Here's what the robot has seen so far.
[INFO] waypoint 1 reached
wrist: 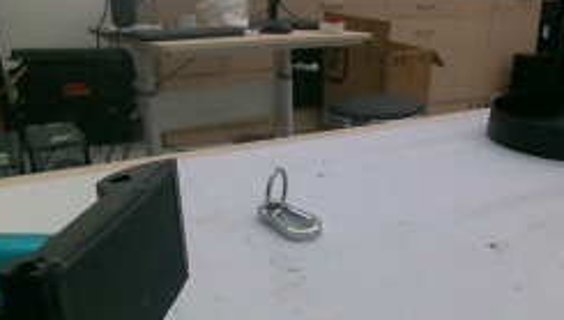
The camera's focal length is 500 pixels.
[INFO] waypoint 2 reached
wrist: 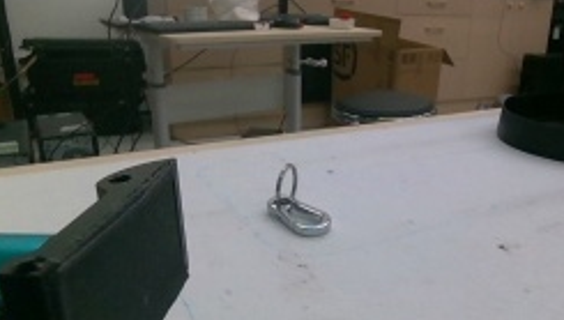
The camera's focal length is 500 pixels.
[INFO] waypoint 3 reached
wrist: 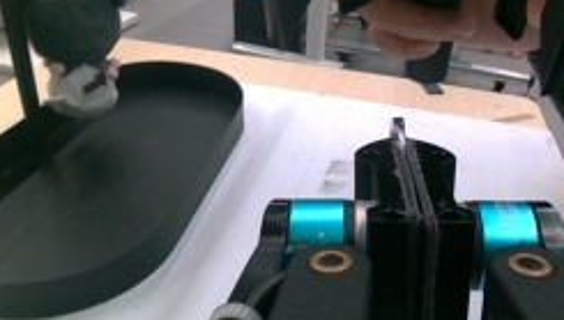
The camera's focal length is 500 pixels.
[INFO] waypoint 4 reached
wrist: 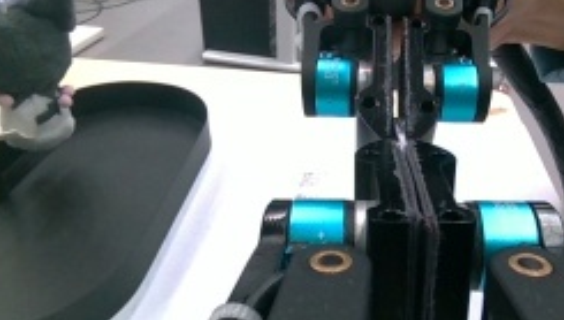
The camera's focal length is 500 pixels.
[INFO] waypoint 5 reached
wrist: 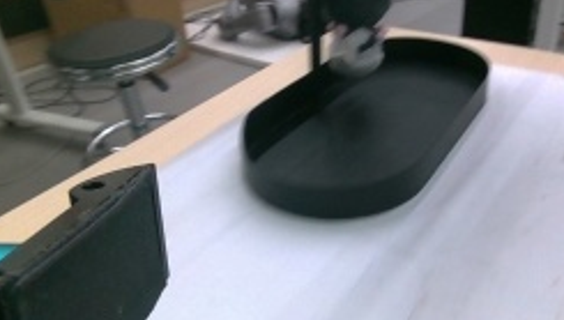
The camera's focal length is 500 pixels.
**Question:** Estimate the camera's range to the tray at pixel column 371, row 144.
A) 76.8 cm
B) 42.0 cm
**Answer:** B

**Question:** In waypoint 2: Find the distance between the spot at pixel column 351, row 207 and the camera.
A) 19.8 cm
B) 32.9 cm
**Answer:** B

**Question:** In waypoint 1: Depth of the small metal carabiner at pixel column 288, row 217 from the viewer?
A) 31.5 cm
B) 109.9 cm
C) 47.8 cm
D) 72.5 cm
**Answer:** A

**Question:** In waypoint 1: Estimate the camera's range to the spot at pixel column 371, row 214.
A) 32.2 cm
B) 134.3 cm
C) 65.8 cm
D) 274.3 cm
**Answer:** A

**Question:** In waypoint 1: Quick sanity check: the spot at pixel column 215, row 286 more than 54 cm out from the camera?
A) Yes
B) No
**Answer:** B

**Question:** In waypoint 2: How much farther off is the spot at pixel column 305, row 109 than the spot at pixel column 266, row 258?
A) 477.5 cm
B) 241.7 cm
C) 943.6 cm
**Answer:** B

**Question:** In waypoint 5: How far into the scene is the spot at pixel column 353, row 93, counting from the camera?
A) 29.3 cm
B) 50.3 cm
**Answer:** B

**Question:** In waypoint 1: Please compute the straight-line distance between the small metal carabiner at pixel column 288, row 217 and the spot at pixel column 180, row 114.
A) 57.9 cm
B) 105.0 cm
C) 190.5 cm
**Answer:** C

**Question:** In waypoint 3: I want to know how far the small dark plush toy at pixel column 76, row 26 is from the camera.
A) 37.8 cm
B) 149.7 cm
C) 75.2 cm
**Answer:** A

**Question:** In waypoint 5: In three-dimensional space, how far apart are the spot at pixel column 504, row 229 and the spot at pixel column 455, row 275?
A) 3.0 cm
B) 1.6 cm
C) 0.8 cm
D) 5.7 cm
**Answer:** D

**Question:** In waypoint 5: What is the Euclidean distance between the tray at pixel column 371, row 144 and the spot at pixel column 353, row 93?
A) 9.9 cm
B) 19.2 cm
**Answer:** A

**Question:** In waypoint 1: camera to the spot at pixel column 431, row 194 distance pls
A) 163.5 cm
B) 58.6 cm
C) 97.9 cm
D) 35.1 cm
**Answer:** D

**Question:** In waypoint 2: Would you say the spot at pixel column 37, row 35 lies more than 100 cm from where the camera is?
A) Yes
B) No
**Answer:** A

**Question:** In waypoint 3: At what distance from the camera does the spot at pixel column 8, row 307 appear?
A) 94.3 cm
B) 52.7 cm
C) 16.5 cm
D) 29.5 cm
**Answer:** D

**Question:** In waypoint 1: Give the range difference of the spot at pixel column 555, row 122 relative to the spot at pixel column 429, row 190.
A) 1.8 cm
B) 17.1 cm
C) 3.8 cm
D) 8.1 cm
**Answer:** B

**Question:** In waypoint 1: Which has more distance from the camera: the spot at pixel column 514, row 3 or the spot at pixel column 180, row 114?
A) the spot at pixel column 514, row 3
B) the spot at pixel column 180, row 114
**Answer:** A

